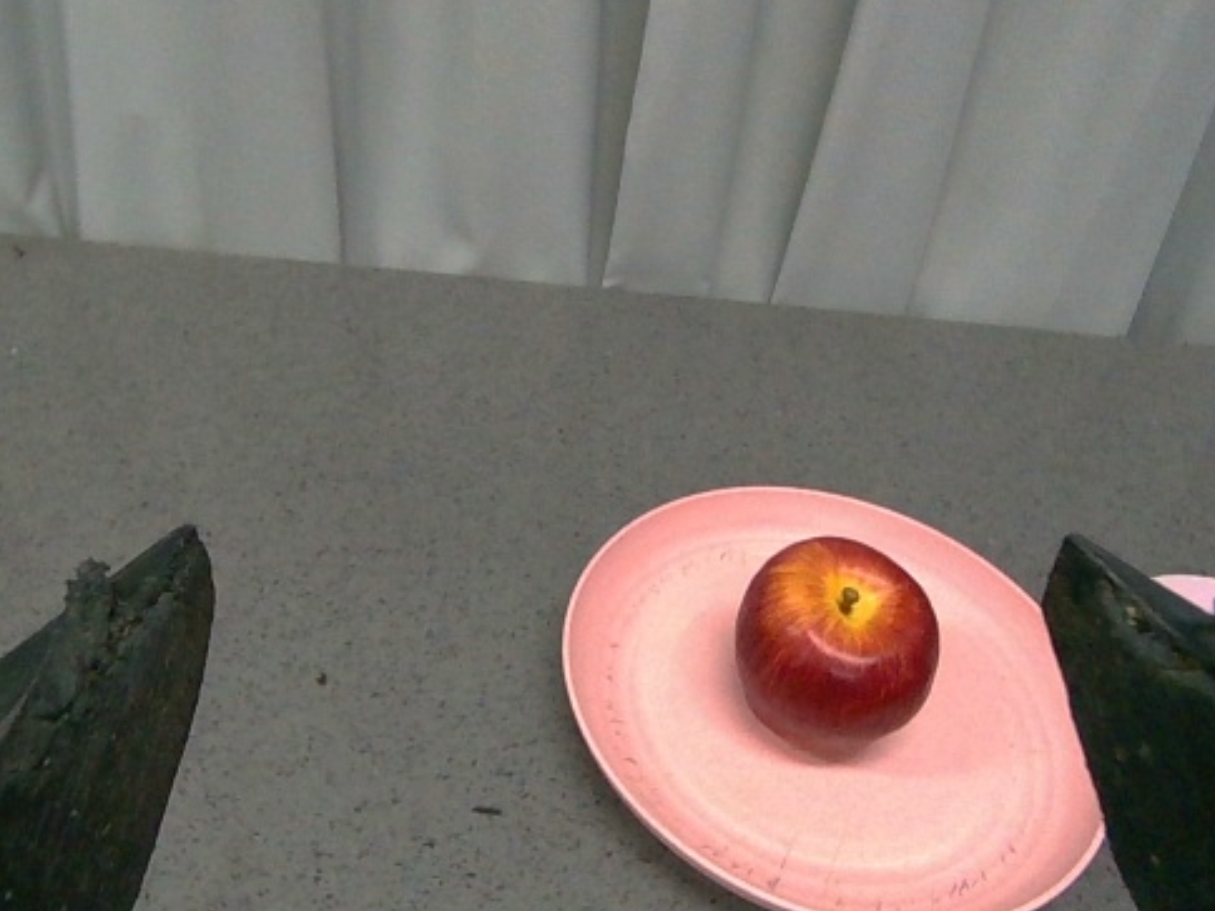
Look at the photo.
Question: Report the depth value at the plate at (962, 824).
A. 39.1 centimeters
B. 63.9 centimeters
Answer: A.

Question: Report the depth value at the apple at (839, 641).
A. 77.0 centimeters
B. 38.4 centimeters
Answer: B.

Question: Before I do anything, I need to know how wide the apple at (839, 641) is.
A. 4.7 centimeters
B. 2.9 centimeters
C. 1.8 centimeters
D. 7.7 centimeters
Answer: D.

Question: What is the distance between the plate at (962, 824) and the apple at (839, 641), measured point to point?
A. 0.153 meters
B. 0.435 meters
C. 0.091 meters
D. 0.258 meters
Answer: C.

